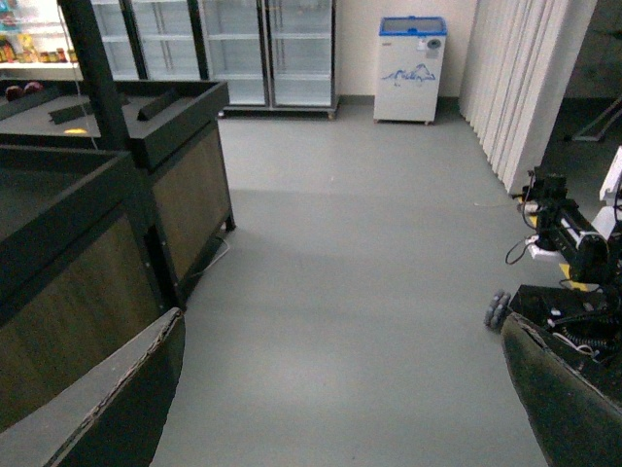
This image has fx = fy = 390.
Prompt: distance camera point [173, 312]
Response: The range from the camera to point [173, 312] is 3.7in.

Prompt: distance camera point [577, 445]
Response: The range from the camera to point [577, 445] is 3.0in.

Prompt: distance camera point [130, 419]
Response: The range from the camera to point [130, 419] is 3.0in.

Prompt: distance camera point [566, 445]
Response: The range from the camera to point [566, 445] is 3.1in.

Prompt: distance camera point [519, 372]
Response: The range from the camera to point [519, 372] is 3.6in.

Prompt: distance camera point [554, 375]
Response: The range from the camera to point [554, 375] is 3.2in.

